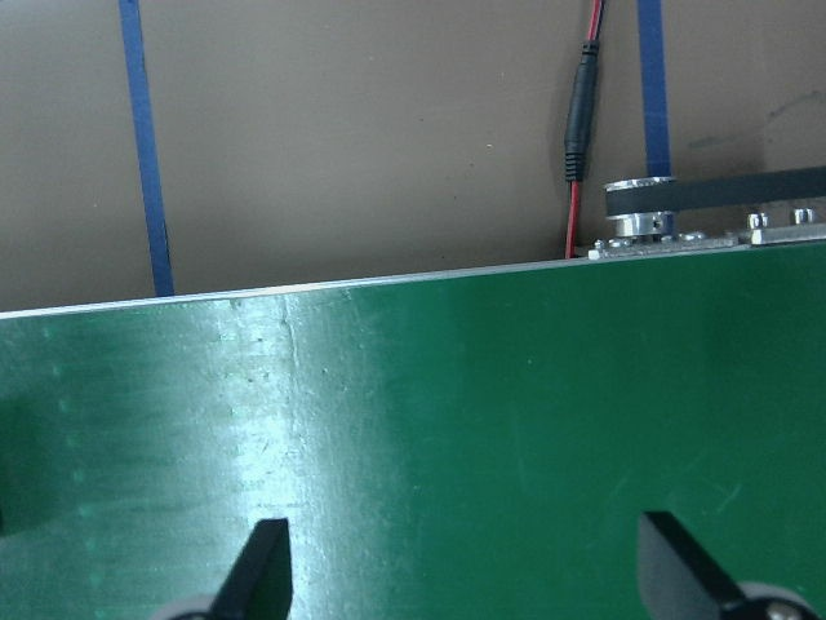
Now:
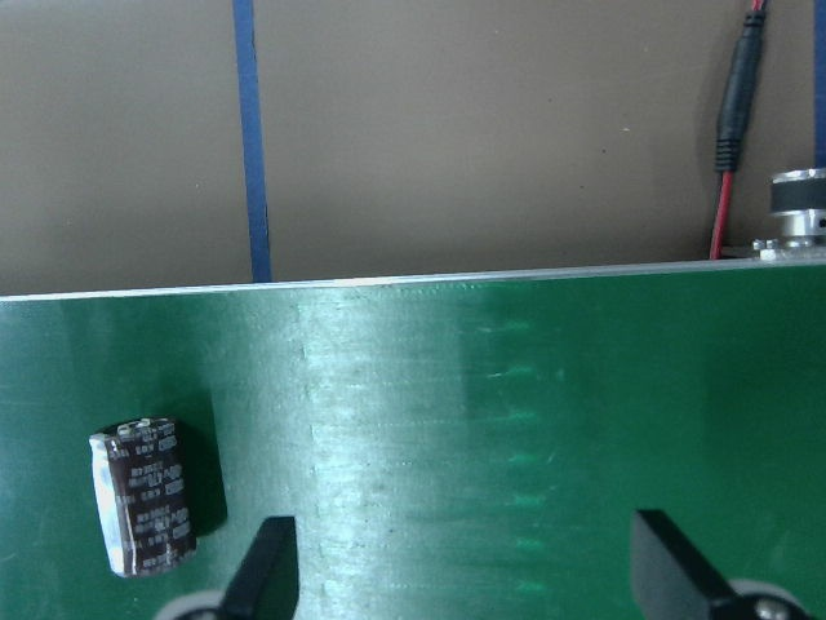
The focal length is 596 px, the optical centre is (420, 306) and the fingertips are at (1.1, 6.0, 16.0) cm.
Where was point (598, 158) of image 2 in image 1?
[467, 171]
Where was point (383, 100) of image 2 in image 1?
[272, 121]
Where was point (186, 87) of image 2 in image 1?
[80, 110]
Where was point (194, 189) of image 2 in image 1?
[92, 209]
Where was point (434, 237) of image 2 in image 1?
[326, 247]
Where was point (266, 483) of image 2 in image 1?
[200, 485]
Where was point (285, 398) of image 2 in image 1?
[207, 404]
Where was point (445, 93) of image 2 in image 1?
[328, 114]
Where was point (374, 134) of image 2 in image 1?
[265, 154]
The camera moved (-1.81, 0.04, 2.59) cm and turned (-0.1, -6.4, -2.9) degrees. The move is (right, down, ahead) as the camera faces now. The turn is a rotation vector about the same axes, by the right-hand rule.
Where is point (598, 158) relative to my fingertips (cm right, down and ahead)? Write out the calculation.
Same point in image 1: (467, 171)
Lens distortion: small
With the camera's turn undone = (467, 171) rotated by (0.1, 6.4, 2.9) degrees = (542, 172)
Parallax in x = 542 - 598 = -56 px
Pixels from centre = 542 - 420 = 122 px
Depth = (focal length × move right - pixels from centre × move ahead) / parallax = (596 × (-1.81) - 122 × 2.59) / (-56) = (-1078.76 - 315.98) / (-56) = -1394.74 / (-56) = 24.9 cm
Right of the camera = (x - centre x) × depth / focal length = (598 - 420) × 24.9 / 596 = 7.4 cm
Down from the camera = (y - centre y) × depth / focal length = (158 - 306) × 24.9 / 596 = -6.2 cm
From the fingertips = (right, down, depth) - fingertips = (7.4, -6.2, 24.9) - (1.1, 6.0, 16.0) = (6.3, -12.2, 8.9) cm
Would closing now pinch that exact spot? no
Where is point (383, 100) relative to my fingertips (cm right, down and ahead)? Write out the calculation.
Same point in image 1: (272, 121)
Lens distortion: small
With the camera's turn undone = (272, 121) rotated by (0.1, 6.4, 2.9) degrees = (350, 118)
Parallax in x = 350 - 383 = -33 px
Pixels from centre = 350 - 420 = -70 px
Depth = (focal length × move right - pixels from centre × move ahead) / parallax = (596 × (-1.81) - (-70) × 2.59) / (-33) = (-1078.76 - (-181.3)) / (-33) = -897.46 / (-33) = 27.2 cm
Right of the camera = (x - centre x) × depth / focal length = (383 - 420) × 27.2 / 596 = -1.7 cm
Down from the camera = (y - centre y) × depth / focal length = (100 - 306) × 27.2 / 596 = -9.4 cm
From the fingertips = (right, down, depth) - fingertips = (-1.7, -9.4, 27.2) - (1.1, 6.0, 16.0) = (-2.8, -15.4, 11.2) cm
Would closing now pinch that exact spot? no
